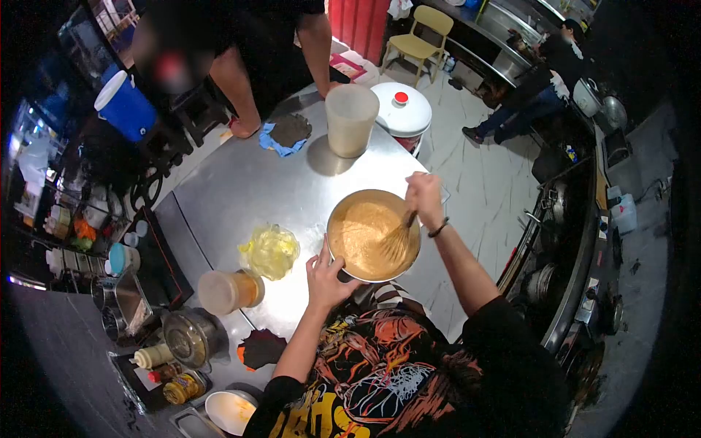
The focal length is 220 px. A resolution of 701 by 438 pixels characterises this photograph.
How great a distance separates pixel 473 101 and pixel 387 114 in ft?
5.583

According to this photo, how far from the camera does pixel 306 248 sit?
23.37 inches

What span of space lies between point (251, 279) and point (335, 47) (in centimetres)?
231.3

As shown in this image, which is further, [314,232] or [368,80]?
[368,80]

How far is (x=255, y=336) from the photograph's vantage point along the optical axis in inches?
20.04

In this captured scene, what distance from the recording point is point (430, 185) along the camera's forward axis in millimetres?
364

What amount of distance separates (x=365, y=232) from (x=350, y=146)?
0.794 feet

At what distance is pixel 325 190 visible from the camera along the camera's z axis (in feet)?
2.099

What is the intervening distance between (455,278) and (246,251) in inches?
20.14

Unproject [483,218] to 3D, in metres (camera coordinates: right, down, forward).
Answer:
(1.039, 0.065, 1.482)

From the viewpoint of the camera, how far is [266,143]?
0.658m

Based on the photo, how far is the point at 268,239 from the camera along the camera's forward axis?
21.22 inches

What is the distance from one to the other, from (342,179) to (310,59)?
38.8 centimetres

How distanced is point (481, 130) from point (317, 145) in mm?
1698

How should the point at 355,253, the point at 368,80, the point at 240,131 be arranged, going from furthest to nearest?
1. the point at 368,80
2. the point at 240,131
3. the point at 355,253

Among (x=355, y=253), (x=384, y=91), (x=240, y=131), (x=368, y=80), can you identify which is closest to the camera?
(x=355, y=253)

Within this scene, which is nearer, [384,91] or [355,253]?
[355,253]

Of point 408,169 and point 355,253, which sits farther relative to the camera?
point 408,169

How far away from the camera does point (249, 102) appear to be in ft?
1.907

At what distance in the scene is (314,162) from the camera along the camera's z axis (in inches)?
25.81

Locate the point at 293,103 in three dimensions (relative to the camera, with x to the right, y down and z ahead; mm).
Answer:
(-191, -378, 718)

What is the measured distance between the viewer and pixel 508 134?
1610mm

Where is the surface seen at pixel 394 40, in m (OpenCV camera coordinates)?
(0.404, -1.436, 1.458)
